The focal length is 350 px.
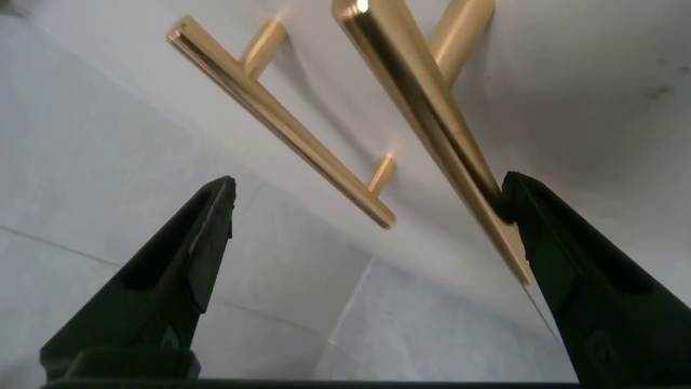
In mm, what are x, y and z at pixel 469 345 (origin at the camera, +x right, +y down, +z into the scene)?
(238, 296, 683)

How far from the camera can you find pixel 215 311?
585 millimetres

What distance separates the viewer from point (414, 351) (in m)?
0.737

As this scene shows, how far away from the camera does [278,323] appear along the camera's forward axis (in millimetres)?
685

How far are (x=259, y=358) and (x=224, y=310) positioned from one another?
155 mm

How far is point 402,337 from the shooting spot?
76.5 cm

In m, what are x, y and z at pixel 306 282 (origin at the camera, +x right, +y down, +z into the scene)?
(-0.080, 0.178, 0.699)

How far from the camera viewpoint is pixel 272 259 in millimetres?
629

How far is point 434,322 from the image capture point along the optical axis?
0.740 meters

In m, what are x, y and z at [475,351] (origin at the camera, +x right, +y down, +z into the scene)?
(0.246, 0.303, 0.672)

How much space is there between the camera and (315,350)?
0.779m

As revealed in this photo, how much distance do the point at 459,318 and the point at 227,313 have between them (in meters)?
0.451

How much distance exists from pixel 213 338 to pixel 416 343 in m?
0.407

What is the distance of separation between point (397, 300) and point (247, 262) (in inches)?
14.84

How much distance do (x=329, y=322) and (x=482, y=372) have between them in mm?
318

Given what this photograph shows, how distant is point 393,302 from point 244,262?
38.0cm

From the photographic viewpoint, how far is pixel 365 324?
2.715ft

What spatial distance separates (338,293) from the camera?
77.1 centimetres
